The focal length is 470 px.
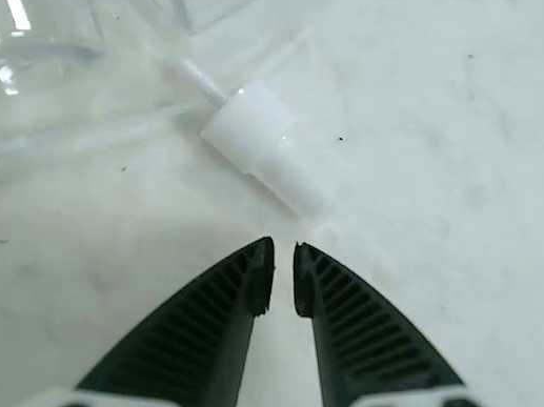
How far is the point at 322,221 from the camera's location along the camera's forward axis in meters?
0.149

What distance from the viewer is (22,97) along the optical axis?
0.146 meters

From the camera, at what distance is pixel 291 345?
146mm

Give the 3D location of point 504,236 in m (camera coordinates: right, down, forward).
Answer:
(0.084, 0.012, 0.166)

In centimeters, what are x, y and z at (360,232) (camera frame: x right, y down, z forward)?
(2.9, 1.0, 15.3)

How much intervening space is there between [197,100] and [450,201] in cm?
9.1

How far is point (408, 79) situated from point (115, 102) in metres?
0.097

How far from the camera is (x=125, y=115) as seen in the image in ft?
0.484

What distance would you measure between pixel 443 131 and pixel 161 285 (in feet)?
0.350

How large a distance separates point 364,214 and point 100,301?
85mm

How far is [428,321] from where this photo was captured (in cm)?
15.8

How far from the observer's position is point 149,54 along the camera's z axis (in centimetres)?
15.1

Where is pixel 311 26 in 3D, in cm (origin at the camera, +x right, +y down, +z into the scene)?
(1.4, -6.0, 16.2)

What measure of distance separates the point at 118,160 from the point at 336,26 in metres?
0.085

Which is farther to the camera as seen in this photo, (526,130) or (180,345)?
(526,130)

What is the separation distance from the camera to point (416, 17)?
0.552 ft

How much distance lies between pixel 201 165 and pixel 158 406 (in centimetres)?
8.3

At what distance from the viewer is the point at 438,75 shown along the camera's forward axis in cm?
16.5

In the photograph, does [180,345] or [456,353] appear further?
[456,353]

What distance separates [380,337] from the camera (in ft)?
0.320

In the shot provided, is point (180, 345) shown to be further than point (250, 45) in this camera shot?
No
